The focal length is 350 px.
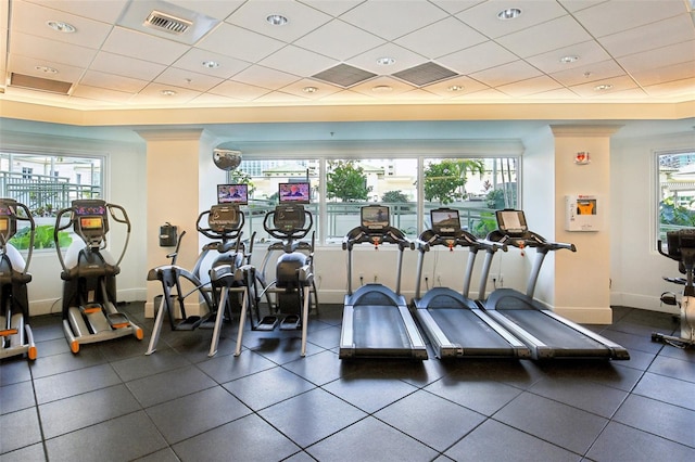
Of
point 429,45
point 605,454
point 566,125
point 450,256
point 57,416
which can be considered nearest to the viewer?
point 605,454

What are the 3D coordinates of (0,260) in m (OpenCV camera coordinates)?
(-4.08, 0.35, 4.09)

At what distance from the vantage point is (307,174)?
6.32m

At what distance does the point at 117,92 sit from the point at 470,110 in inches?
182

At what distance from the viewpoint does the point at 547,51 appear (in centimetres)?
337

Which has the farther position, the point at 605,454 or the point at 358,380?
the point at 358,380

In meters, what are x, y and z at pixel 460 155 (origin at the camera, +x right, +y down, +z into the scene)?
(2.02, -1.34, 6.20)

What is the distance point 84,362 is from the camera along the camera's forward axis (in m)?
3.56

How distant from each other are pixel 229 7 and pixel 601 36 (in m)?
3.17

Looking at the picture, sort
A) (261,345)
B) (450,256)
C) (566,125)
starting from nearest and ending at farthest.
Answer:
(261,345)
(566,125)
(450,256)

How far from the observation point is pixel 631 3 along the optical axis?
262 centimetres

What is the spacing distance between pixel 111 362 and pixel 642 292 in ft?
24.7

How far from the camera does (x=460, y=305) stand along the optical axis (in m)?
5.00

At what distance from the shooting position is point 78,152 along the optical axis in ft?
18.7

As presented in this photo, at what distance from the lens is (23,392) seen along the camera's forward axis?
297 centimetres

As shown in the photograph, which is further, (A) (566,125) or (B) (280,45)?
(A) (566,125)

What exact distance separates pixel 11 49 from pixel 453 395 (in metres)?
5.09

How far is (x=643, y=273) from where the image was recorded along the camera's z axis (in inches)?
224

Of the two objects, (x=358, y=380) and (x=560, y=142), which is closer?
(x=358, y=380)

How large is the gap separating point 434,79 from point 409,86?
34 cm

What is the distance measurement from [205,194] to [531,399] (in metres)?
4.98

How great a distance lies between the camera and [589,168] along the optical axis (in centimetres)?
497

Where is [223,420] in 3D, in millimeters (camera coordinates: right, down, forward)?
(-913, 1392, 2557)
